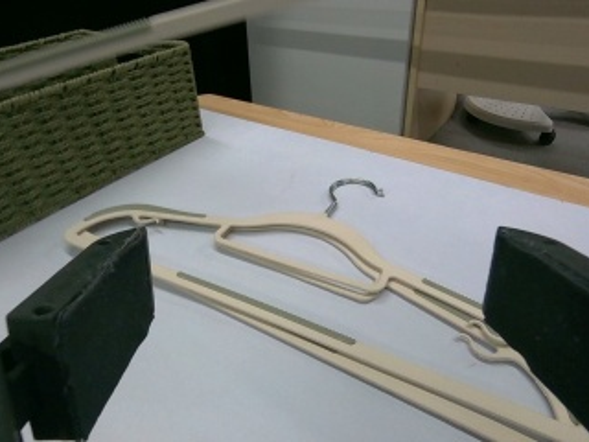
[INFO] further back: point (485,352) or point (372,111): point (372,111)
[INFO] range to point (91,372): 0.068 metres
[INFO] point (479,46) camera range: 1.300 metres
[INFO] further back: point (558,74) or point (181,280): point (558,74)
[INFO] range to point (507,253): 0.088 metres
